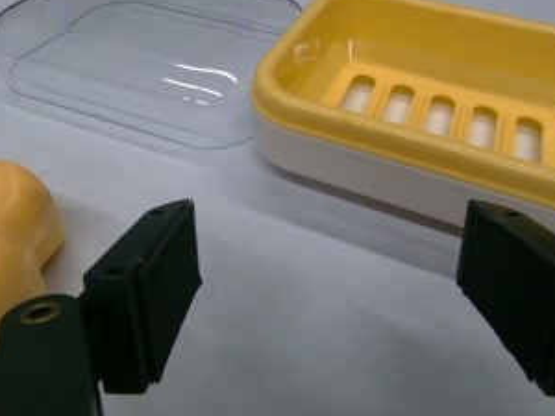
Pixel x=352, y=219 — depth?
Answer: Looks like 14.1 cm.
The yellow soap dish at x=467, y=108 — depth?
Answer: Looks like 16.4 cm.
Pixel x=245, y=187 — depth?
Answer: Looks like 15.1 cm.
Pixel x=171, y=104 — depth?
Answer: Looks like 18.1 cm.
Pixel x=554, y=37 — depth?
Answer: Looks like 15.1 cm.
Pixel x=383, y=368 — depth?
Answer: Looks like 11.0 cm.
